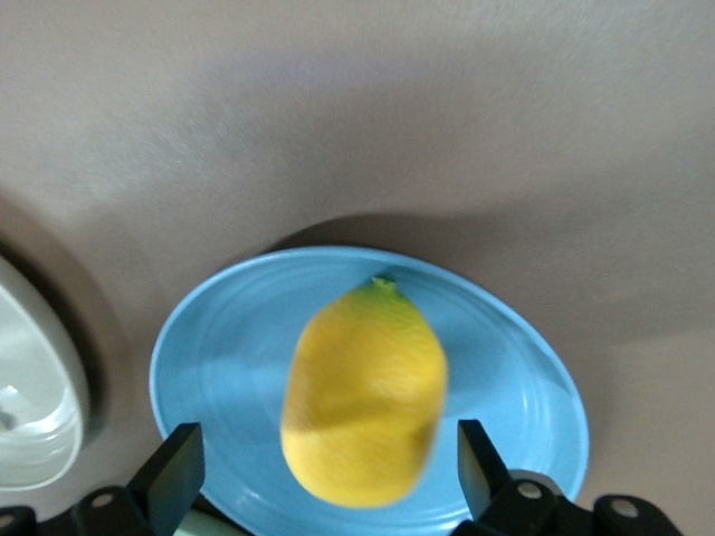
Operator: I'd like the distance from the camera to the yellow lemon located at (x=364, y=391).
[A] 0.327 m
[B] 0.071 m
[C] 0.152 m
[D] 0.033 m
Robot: C
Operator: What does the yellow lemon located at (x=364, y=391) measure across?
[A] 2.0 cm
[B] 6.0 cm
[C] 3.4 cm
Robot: B
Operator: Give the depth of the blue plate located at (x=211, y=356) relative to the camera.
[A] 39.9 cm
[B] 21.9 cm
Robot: B
